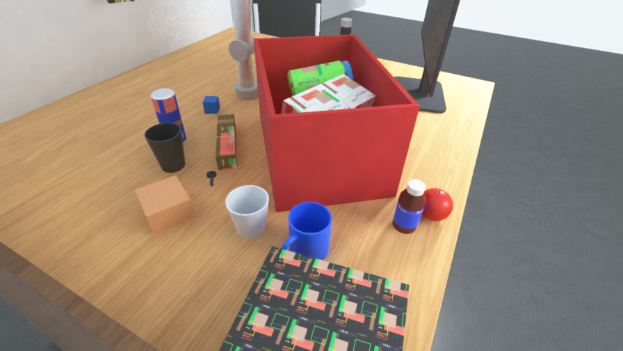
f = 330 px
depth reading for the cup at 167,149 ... 71.0 centimeters
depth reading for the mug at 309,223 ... 61.8 centimeters
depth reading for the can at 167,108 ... 77.0 centimeters
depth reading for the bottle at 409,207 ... 59.7 centimeters
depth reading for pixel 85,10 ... 99.3 centimeters
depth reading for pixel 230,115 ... 88.4 centimeters
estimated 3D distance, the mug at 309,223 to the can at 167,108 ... 43.9 centimeters
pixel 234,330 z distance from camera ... 40.8 centimeters
